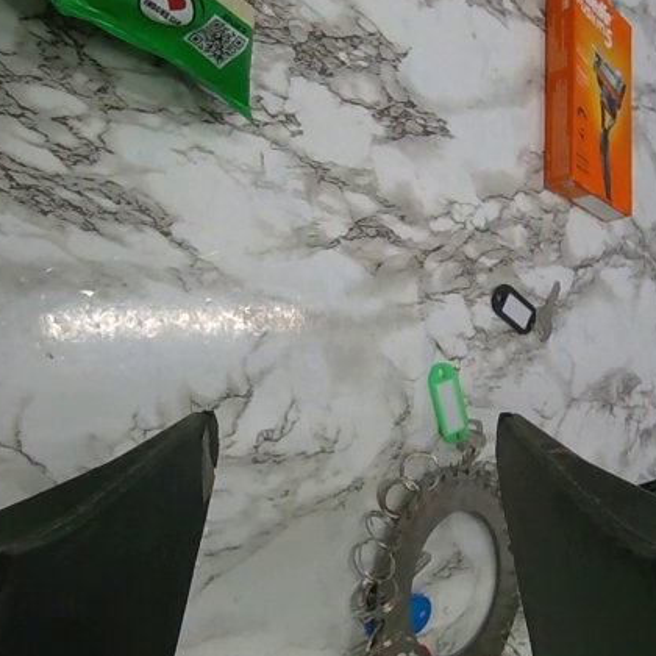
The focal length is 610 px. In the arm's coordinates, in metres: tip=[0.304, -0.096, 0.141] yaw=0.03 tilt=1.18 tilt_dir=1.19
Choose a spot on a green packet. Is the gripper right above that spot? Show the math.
Green packet: pixel (191, 14)
Spot straight below the gripper: (142, 429)
Offset right in the image ≈ -0.010 m, after correcting for the viewing angle (in raw pixels, the point is right of the landing spot)
Offset up in the image ≈ 0.147 m
Image right, in the arm's axes = (cos(yaw), sin(yaw)) = (cos(0.03), sin(0.03)) = (1.000, 0.030)
Image up, in the arm's axes = (-sin(yaw), cos(yaw)) = (-0.030, 1.000)
Move = offset right * image right + offset up * image up = -0.010 * (1.000, 0.030) + 0.147 * (-0.030, 1.000) = (-0.014, 0.147) m
New position = tip + move = (0.304, -0.096) + (-0.014, 0.147) = (0.290, 0.051) m
Length of the move = sqrt((-0.014)^2 + 0.147^2) = 0.148 m
Lined up (within 0.02 m)? 0.148 >= 0.02, so no
